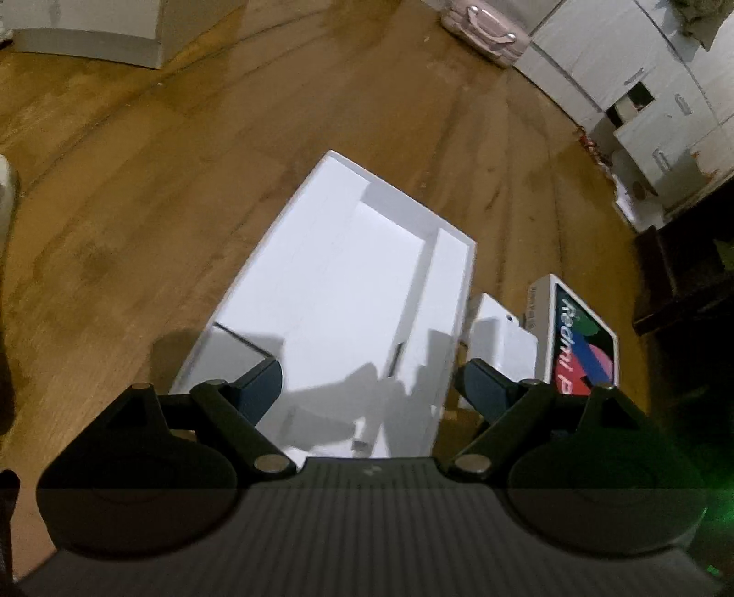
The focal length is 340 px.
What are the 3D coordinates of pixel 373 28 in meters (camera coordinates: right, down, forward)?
(0.005, -0.536, 0.557)

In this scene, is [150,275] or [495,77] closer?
[150,275]

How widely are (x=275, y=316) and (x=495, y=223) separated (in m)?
0.322

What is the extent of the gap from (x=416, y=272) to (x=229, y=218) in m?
0.171

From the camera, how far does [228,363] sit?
188 mm

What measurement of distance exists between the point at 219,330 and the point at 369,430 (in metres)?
0.124

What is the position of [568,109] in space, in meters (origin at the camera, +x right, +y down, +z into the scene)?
(0.702, -0.639, 0.955)

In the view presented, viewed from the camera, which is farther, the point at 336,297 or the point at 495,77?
the point at 495,77

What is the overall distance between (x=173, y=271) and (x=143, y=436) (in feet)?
0.621

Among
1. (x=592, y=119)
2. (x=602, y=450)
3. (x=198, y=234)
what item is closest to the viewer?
(x=602, y=450)

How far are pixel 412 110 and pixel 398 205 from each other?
0.228 metres

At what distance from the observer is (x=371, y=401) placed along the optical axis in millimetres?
246

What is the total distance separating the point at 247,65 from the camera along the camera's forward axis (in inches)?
13.55

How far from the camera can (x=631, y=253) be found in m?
0.705

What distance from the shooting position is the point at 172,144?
25.7 cm

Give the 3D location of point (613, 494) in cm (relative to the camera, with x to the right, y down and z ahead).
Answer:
(4.5, 3.8, 4.3)

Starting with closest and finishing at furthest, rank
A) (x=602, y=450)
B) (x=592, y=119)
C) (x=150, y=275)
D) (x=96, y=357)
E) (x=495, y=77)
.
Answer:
1. (x=602, y=450)
2. (x=96, y=357)
3. (x=150, y=275)
4. (x=495, y=77)
5. (x=592, y=119)

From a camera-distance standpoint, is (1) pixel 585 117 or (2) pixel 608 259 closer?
(2) pixel 608 259

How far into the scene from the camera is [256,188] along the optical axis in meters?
0.281

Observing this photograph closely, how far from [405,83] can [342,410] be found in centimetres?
49.6

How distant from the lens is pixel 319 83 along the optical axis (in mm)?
385

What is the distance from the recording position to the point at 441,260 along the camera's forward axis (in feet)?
0.986

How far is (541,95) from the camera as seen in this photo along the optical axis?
0.921 m
